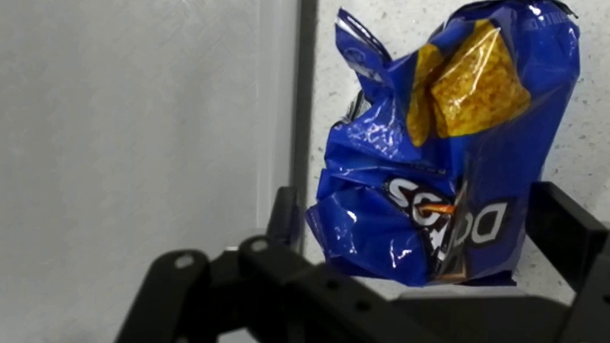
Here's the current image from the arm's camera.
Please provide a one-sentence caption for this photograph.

A blue snack bag lies on a speckled pale surface near a black gripper.

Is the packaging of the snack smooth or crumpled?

Crumpled

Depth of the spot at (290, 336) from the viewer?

It's about 10 centimetres away.

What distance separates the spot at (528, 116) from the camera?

15 centimetres or so.

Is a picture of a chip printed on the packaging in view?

Yes, it is.

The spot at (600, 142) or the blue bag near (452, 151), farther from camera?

The spot at (600, 142) is the more distant one.

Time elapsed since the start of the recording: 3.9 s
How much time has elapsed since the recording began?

3.9 s

